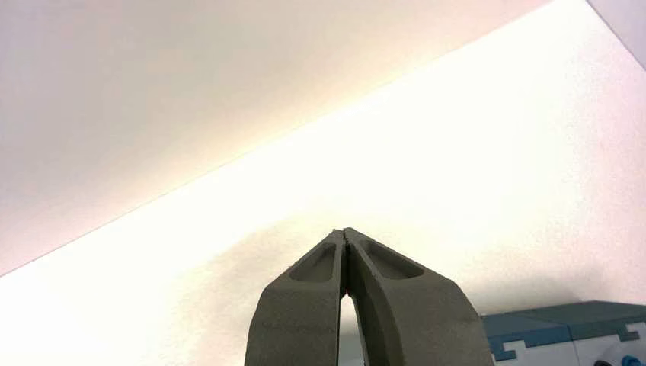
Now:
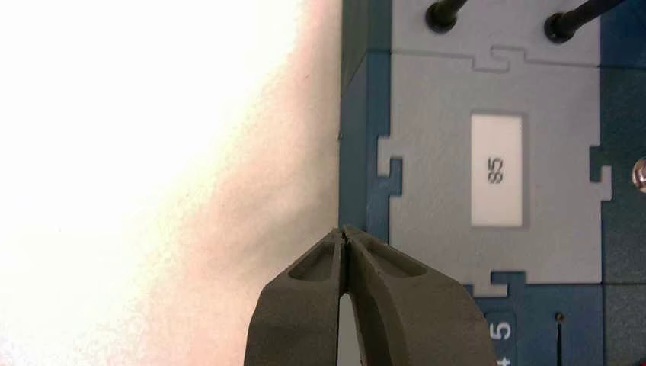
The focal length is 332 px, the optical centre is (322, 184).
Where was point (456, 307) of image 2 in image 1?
on the gripper
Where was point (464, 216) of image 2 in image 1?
out of view
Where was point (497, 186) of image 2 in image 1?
out of view
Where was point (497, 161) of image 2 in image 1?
out of view
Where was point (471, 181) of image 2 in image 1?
out of view
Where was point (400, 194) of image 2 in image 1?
out of view
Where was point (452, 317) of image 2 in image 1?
on the gripper
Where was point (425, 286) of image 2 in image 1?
on the gripper
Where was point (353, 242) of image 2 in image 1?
on the gripper
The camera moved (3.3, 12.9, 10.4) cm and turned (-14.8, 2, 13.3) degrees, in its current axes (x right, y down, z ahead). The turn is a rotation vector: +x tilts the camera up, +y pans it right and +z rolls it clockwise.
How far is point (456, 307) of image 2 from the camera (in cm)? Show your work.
Same point in image 1: it moves with the camera, so can't triangulate
Depth by eye ≈ 7.3 cm
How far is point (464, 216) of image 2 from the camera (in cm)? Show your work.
Same point in image 1: out of view, so can't triangulate
Depth by eye ≈ 14.4 cm
